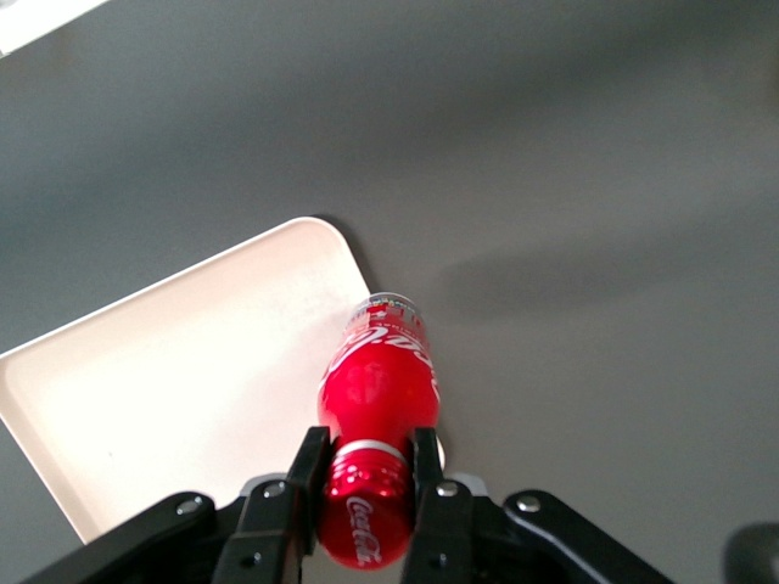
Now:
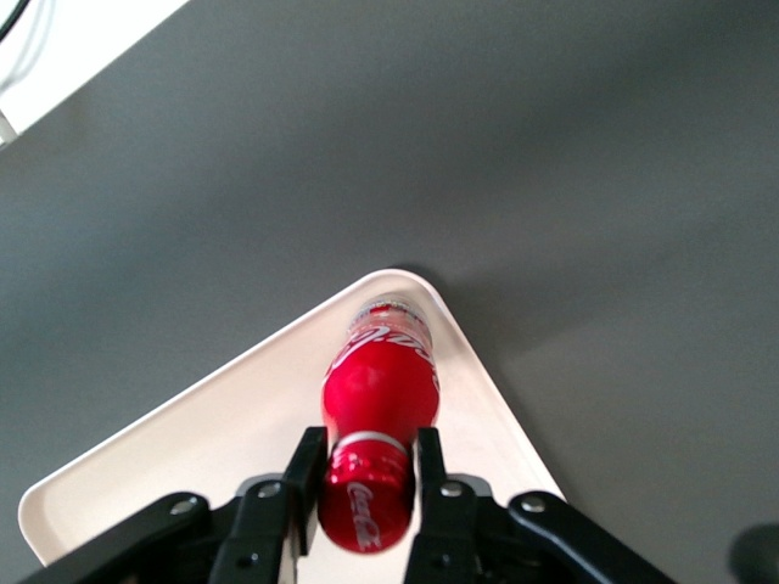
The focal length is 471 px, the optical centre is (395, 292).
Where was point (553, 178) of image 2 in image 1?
[444, 165]
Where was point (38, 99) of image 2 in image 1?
[23, 26]
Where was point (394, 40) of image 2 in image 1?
[335, 34]
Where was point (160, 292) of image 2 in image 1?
[120, 210]
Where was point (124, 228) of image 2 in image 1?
[94, 152]
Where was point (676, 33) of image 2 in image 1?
[548, 69]
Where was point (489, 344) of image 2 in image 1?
[380, 287]
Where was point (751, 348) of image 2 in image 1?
[570, 315]
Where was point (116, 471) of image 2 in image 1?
[70, 352]
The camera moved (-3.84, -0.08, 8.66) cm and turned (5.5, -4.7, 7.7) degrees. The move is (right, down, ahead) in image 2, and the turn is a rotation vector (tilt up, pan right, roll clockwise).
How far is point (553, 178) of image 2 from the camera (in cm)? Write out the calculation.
Match in image 1: (444, 165)
Lens distortion: small
With the camera's turn undone = (444, 165) rotated by (-5.5, 4.7, -7.7) degrees = (468, 203)
Disparity in x = 468 - 553 = -85 px
Pixels from centre = 468 - 395 = 73 px
Depth = (focal length · move right - pixels from centre · move ahead) / disparity = (471 · (-3.84) - 73 · 8.66) / (-85) = (-1808.64 - 632.18) / (-85) = -2440.82 / (-85) = 28.7 cm
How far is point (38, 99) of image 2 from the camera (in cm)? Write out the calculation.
Match in image 1: (23, 26)
Lens distortion: small
With the camera's turn undone = (23, 26) rotated by (-5.5, 4.7, -7.7) degrees = (70, 140)
Disparity in y = 140 - 99 = 41 px
Pixels from centre = 140 - 292 = -152 px
Depth = (focal length · move down - pixels from centre · move ahead) / disparity = (471 · (-0.08) - (-152) · 8.66) / 41 = (-37.68 - (-1316.32)) / 41 = 1278.64 / 41 = 31.2 cm
